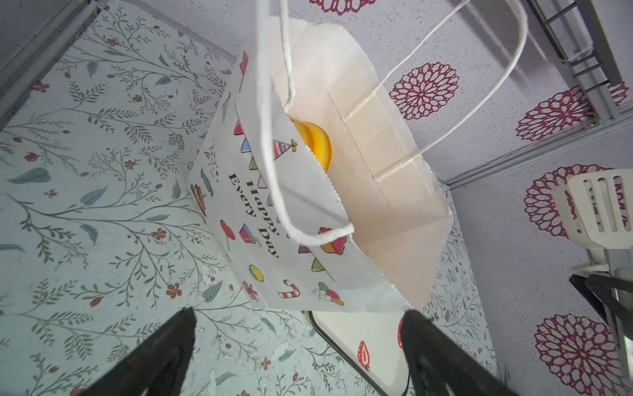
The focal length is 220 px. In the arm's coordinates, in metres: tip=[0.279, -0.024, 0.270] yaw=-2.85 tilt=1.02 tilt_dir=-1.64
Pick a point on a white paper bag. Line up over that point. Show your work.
White paper bag: pixel (288, 275)
Spot straight below the gripper: (197, 317)
Gap right in the picture ≈ 0.052 m
Gap up in the picture ≈ 0.034 m
Picture right, in the arm's axes = (cos(yaw), sin(yaw)) = (cos(-2.85), sin(-2.85)) = (-0.958, -0.287)
Picture up, in the arm's axes = (-sin(yaw), cos(yaw)) = (0.287, -0.958)
Move = gap right · picture right + gap up · picture up = 0.052 · (-0.958, -0.287) + 0.034 · (0.287, -0.958) = (-0.040, -0.047) m
New position = tip + move = (0.279, -0.024) + (-0.040, -0.047) = (0.239, -0.071) m
Length of the move = √((-0.040)² + (-0.047)²) = 0.062 m
Lined up already (within 0.02 m)? 0.062 ≥ 0.02, so no
